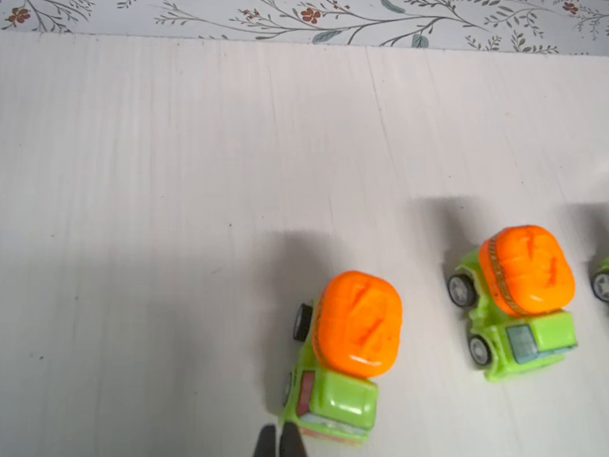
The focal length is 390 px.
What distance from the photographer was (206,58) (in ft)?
0.616

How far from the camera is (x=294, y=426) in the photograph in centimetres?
9.2

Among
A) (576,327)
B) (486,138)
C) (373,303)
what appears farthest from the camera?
(486,138)

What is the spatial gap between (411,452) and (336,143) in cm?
12.4

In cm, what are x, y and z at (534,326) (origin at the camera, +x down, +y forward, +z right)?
(3.1, 13.8, 7.8)

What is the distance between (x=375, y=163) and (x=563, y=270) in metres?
0.084

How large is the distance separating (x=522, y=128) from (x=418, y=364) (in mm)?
138

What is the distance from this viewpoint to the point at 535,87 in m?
0.231

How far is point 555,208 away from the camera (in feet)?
0.656

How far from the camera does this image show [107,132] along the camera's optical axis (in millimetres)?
162

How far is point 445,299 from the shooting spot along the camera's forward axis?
168 mm

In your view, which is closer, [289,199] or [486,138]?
[289,199]

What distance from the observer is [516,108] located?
0.221 meters

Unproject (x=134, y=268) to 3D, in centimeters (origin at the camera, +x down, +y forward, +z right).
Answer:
(1.4, 14.4, -6.5)

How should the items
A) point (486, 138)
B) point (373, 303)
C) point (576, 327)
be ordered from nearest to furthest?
1. point (373, 303)
2. point (576, 327)
3. point (486, 138)

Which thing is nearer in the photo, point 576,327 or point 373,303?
point 373,303

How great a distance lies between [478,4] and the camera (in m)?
0.356

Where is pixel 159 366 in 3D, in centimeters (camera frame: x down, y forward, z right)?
(4.5, 13.4, -5.2)

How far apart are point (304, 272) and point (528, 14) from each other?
35.2cm

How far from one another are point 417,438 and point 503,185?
0.120m

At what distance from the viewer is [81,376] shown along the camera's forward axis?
0.417 ft

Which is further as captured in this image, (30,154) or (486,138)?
(486,138)

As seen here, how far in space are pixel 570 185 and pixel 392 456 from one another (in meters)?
0.157
